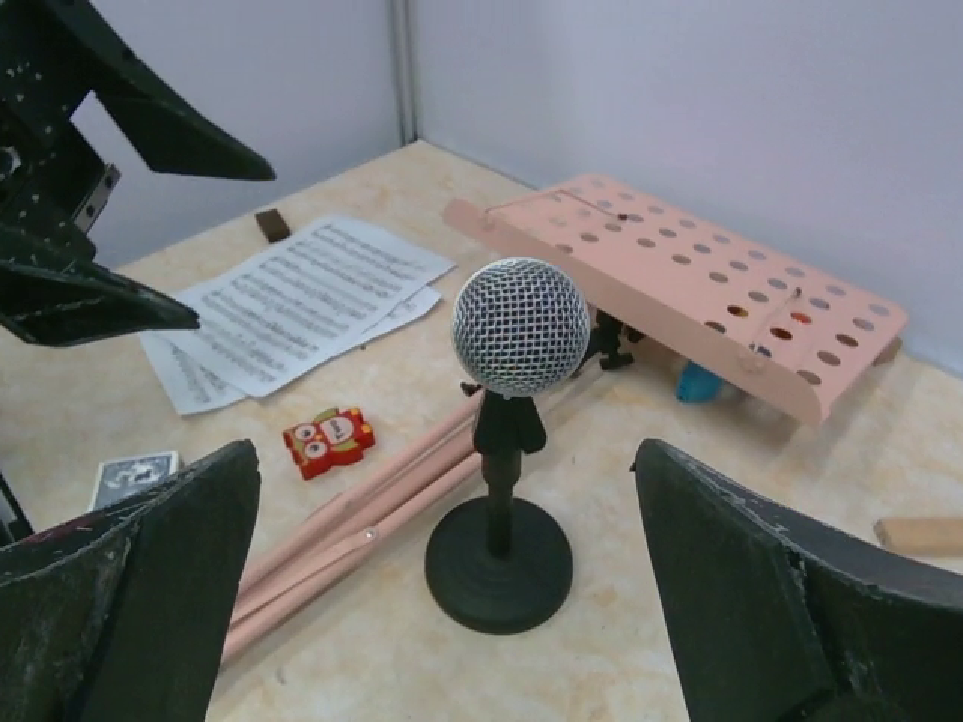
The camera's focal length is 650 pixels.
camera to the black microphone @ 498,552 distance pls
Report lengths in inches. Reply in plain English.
Along the camera's viewing axis, the black microphone @ 498,552 is 18.6 inches out.
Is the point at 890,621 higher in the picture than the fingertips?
No.
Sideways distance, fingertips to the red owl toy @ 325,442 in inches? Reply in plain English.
Compared with the fingertips, the red owl toy @ 325,442 sits off to the side by 4.5 inches to the left.
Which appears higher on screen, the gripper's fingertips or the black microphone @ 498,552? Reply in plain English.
The gripper's fingertips are higher in the picture.
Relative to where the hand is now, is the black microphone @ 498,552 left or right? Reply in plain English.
The black microphone @ 498,552 is positioned to the gripper's right.
